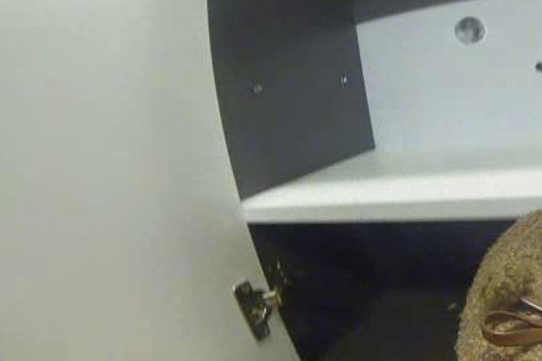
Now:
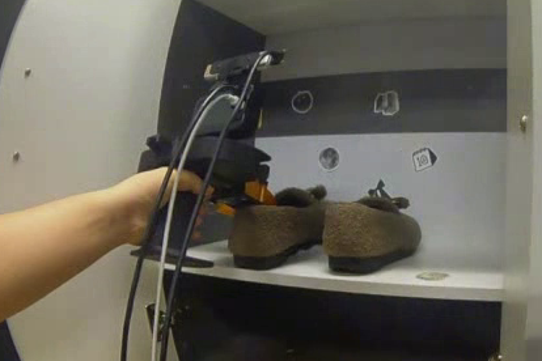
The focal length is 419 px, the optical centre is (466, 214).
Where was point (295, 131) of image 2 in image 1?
[412, 5]
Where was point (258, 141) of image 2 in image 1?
[360, 27]
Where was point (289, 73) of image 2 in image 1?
out of view
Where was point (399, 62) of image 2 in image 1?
out of view
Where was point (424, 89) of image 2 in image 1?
out of view
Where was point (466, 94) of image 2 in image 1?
out of view
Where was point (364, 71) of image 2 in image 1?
out of view
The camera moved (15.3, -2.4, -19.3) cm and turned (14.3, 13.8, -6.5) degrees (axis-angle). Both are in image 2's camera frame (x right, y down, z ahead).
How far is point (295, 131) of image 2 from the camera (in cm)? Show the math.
Same point in image 1: (412, 5)
Lens distortion: too large to triangulate
Depth by eye ≈ 72.0 cm
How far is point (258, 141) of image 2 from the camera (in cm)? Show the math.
Same point in image 1: (360, 27)
Lens distortion: too large to triangulate
Depth by eye ≈ 72.9 cm
